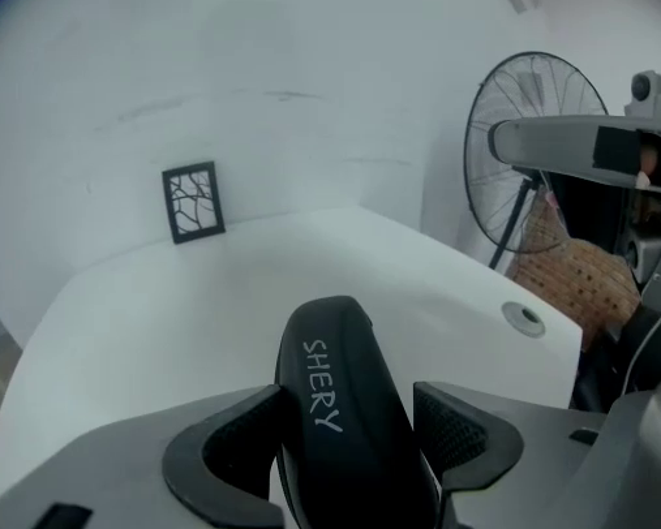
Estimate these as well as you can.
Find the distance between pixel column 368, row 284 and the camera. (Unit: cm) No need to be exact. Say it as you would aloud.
Twenty-five centimetres
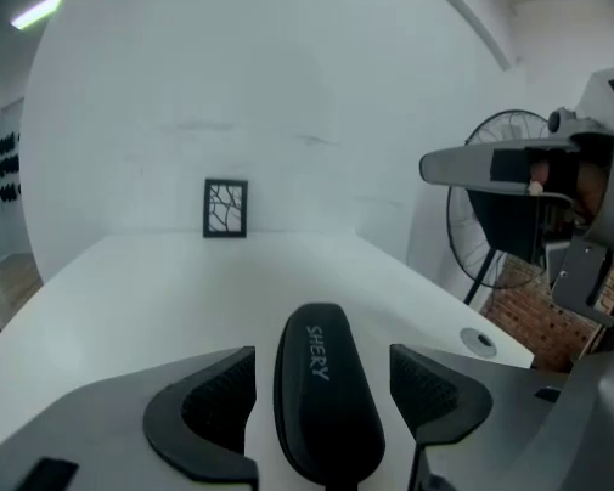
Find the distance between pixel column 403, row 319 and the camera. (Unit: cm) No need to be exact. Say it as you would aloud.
Twenty-four centimetres
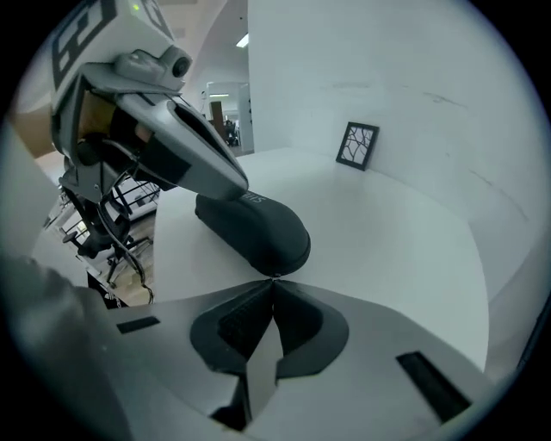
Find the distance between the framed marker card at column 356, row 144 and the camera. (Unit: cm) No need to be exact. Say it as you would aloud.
Thirty-six centimetres
